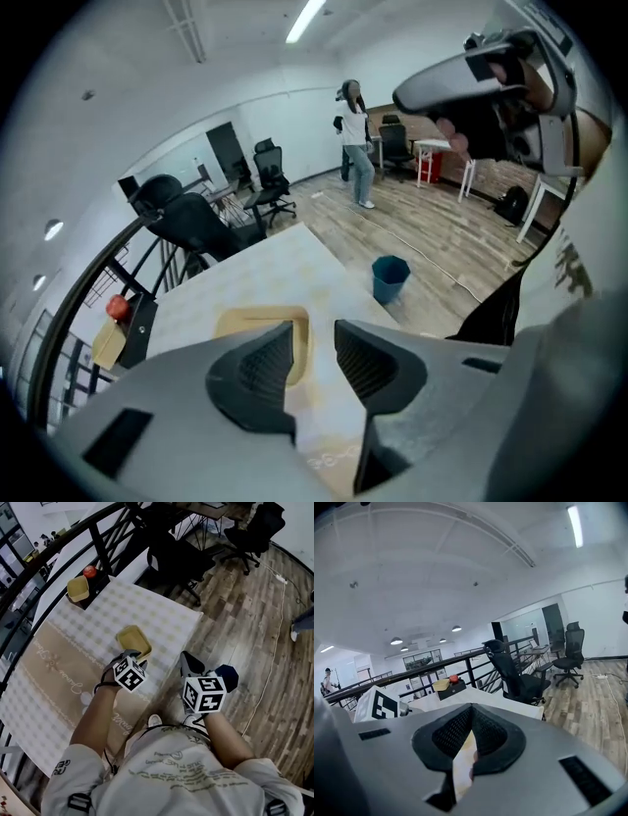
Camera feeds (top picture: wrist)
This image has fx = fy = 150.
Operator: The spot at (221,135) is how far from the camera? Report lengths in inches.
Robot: 134.7 in
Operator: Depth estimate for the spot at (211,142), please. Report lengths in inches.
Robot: 133.3 in
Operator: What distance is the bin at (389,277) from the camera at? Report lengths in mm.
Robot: 970 mm
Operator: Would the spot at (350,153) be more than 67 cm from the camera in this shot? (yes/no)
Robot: yes
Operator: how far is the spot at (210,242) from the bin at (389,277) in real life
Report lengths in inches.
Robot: 47.1 in
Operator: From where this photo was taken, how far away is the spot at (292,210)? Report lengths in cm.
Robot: 240.0 cm
